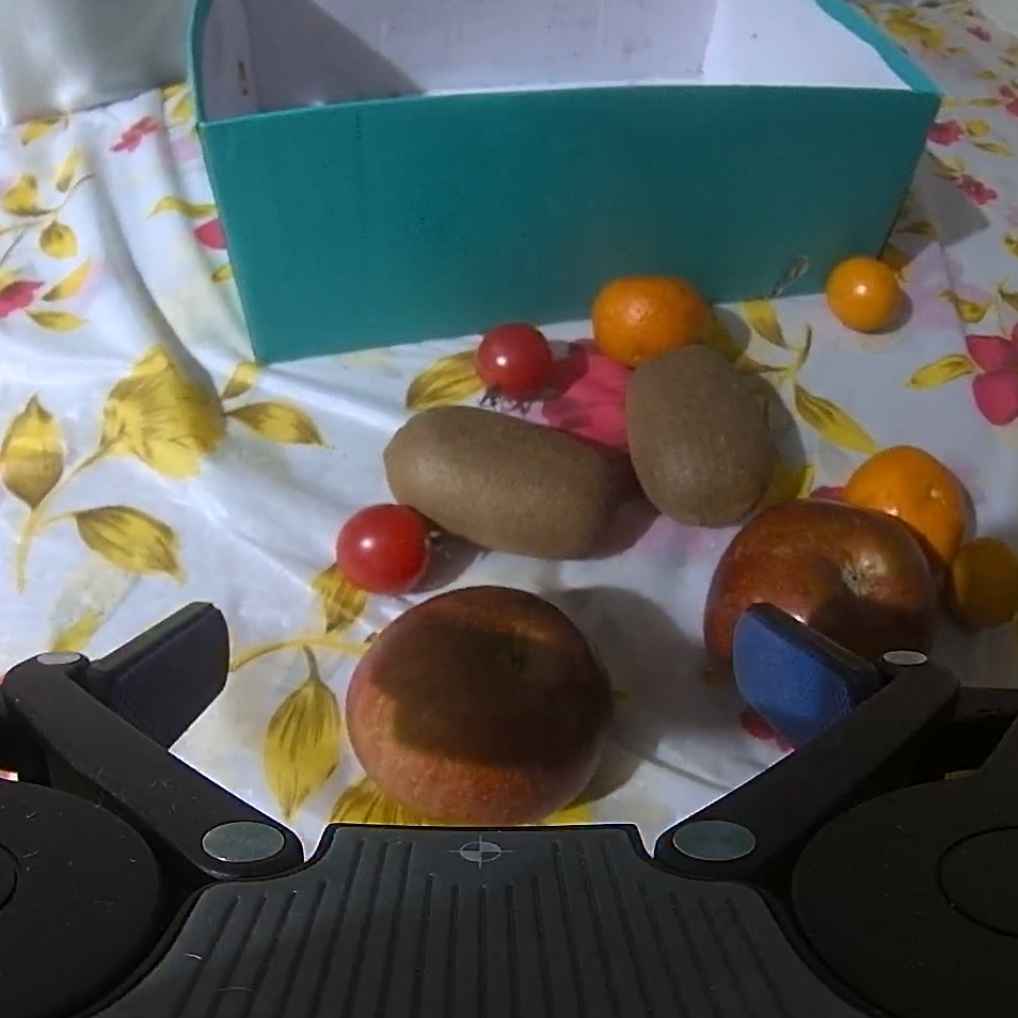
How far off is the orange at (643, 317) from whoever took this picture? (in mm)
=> 281
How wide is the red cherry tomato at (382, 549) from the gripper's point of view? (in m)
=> 0.029
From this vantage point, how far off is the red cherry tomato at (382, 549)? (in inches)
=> 9.2
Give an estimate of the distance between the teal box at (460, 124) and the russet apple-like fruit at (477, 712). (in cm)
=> 17.1
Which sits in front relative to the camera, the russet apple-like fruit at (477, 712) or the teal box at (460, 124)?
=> russet apple-like fruit
